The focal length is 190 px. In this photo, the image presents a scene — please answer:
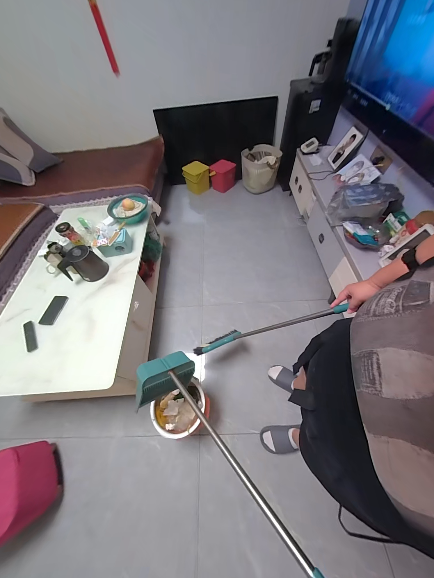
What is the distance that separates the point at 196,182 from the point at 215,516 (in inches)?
102.42

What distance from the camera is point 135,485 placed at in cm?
94.9

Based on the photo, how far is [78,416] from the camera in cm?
112.0

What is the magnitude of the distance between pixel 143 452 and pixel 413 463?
123.5cm

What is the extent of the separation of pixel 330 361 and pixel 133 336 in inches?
37.01

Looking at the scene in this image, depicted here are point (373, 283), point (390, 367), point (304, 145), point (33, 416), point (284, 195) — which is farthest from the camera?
point (284, 195)

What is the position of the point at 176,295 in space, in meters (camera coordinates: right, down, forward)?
(-0.318, 0.052, 1.511)

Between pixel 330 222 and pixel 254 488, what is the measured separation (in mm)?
1399

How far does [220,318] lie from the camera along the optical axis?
1.412 metres

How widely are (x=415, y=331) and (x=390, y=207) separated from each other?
135.2 cm

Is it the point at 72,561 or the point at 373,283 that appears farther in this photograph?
the point at 72,561

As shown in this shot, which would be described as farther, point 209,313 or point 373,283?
point 209,313

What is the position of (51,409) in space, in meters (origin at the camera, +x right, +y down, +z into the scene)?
(-0.981, 0.717, 1.136)

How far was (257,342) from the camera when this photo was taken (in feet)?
4.037

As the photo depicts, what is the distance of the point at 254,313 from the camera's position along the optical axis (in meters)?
1.413

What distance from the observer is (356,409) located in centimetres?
33.0

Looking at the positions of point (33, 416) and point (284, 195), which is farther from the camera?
point (284, 195)

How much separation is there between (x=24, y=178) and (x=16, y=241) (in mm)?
666

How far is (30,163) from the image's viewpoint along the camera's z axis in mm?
1685

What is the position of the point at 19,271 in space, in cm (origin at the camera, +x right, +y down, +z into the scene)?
(-140.2, -12.7, 136.0)

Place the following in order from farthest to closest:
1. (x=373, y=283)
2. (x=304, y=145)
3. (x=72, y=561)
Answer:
(x=304, y=145), (x=72, y=561), (x=373, y=283)

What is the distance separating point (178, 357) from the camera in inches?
31.27

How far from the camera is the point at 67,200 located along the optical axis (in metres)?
1.586
